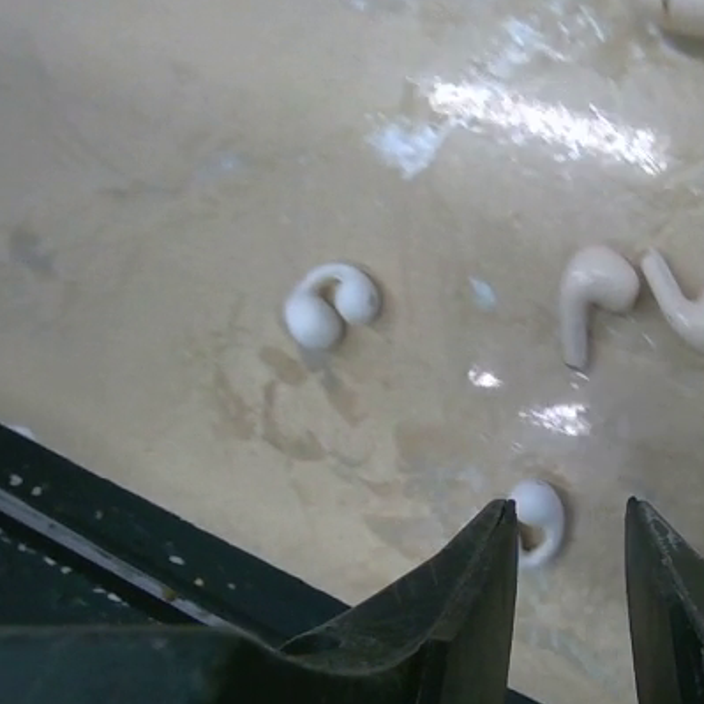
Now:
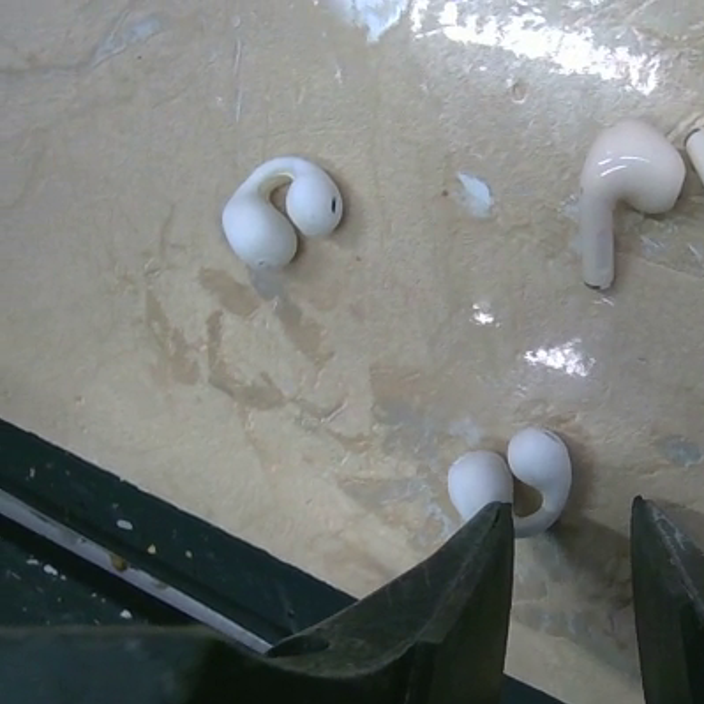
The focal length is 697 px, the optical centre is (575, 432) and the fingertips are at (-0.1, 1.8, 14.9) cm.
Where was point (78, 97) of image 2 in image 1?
[172, 213]
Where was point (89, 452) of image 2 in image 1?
[155, 496]
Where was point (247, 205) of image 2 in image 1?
[303, 298]
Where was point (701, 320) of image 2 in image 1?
[654, 392]
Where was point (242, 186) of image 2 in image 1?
[300, 284]
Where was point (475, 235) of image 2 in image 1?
[482, 325]
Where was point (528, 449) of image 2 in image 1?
[521, 493]
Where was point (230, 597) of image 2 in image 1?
[264, 623]
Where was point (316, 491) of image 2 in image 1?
[347, 528]
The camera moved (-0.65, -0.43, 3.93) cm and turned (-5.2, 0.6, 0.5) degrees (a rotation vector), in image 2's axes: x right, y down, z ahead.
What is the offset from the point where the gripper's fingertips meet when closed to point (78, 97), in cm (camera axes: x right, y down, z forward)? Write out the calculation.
In image 1: (172, 213)
Lens distortion: small
Corrected for the turn = (172, 213) rotated by (5.2, -0.6, -0.5) degrees = (146, 143)
Parallax in x = 146 - 78 = 68 px
Pixels from centre = 146 - 575 = -429 px
Depth = (focal length · move right - pixels from centre · move ahead) / parallax = (697 · (-0.65) - (-429) · 3.93) / 68 = (-453.05 - (-1685.97)) / 68 = 1232.92 / 68 = 18.1 cm
Right of the camera ≈ -13.1 cm
Down from the camera ≈ -8.9 cm
Offset = (right, down, depth) - fingertips = (-13.1, -8.9, 18.1) - (-0.1, 1.8, 14.9) = (-13.0, -10.7, 3.2) cm
Between the fingers? no
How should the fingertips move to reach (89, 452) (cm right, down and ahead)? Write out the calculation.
In image 1: (155, 496)
Lens distortion: small
Corrected for the turn = (155, 496) rotated by (5.2, -0.6, -0.5) degrees = (147, 436)
Parallax in x = 147 - 89 = 58 px
Pixels from centre = 147 - 575 = -428 px
Depth = (focal length · move right - pixels from centre · move ahead) / parallax = (697 · (-0.65) - (-428) · 3.93) / 58 = (-453.05 - (-1682.04)) / 58 = 1228.99 / 58 = 21.2 cm
Right of the camera ≈ -15.0 cm
Down from the camera ≈ 0.6 cm
Offset = (right, down, depth) - fingertips = (-15.0, 0.6, 21.2) - (-0.1, 1.8, 14.9) = (-14.9, -1.2, 6.3) cm
Between the fingers? no
